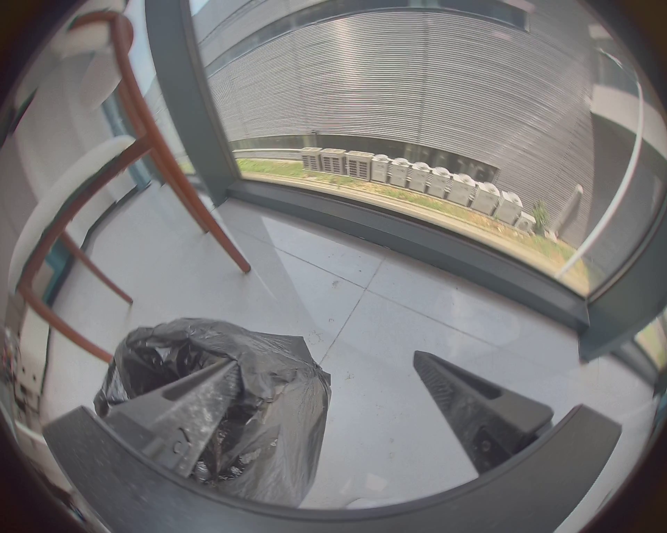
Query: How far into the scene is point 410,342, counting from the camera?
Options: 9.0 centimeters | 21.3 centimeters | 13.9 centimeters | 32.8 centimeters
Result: 32.8 centimeters
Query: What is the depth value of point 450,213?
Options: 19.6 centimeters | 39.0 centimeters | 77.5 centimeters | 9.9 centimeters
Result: 39.0 centimeters
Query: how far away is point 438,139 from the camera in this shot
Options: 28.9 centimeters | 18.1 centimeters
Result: 28.9 centimeters
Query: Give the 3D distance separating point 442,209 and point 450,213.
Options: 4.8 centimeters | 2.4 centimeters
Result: 2.4 centimeters
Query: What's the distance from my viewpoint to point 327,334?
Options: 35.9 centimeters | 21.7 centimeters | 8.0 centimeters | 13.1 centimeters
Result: 35.9 centimeters
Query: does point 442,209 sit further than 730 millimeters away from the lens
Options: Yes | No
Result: No
